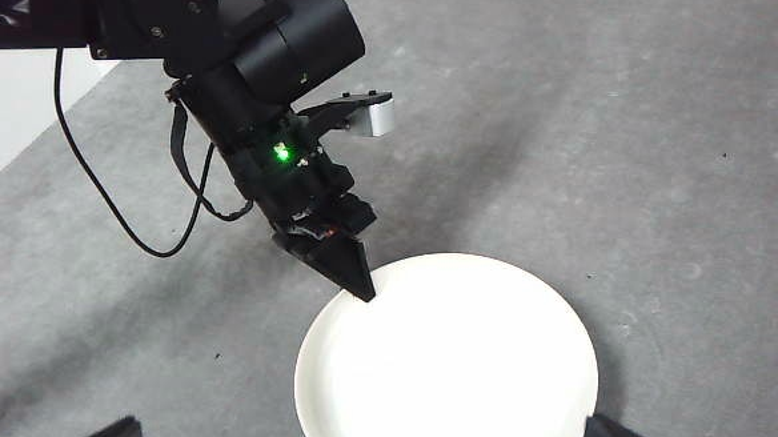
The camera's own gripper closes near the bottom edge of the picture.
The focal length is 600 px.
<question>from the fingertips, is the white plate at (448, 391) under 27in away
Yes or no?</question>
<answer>Yes.</answer>
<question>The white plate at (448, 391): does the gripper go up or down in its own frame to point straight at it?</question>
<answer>Down.</answer>
